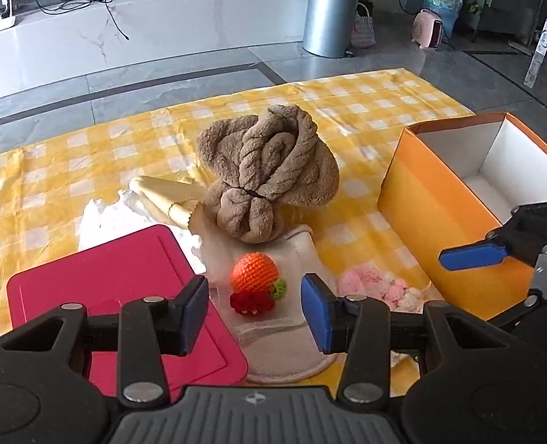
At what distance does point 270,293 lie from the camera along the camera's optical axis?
0.986ft

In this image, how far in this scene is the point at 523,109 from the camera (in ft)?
5.316

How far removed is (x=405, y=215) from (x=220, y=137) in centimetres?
20.8

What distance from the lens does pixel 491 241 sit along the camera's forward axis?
22.5 cm

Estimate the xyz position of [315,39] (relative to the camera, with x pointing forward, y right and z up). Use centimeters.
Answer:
(164.5, 21.1, 87.2)

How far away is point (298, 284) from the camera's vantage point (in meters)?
0.331

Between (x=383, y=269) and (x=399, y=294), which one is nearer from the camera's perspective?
(x=399, y=294)

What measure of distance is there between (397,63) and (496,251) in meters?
1.795

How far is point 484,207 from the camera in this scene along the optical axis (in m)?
0.280

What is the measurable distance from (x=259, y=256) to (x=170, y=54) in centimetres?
151.6

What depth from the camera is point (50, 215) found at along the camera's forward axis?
0.365m

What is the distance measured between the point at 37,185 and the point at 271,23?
5.205 feet

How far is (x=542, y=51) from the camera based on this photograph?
8.346ft

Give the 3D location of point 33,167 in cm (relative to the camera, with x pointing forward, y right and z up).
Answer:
(41.4, -31.3, 6.7)

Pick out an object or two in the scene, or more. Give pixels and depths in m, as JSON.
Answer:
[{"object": "hat", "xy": [379, 286], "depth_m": 0.316}, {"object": "grey bin", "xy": [329, 14], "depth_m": 1.528}, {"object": "open orange box", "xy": [429, 210], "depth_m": 0.347}, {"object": "orange crochet fruit", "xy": [256, 278], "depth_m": 0.299}, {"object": "cream cloth roll", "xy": [165, 198], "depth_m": 0.329}, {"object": "knotted brown towel", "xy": [271, 173], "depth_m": 0.328}]

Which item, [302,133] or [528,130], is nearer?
[302,133]

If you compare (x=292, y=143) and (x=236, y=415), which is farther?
(x=292, y=143)

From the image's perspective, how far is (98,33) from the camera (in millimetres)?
1294
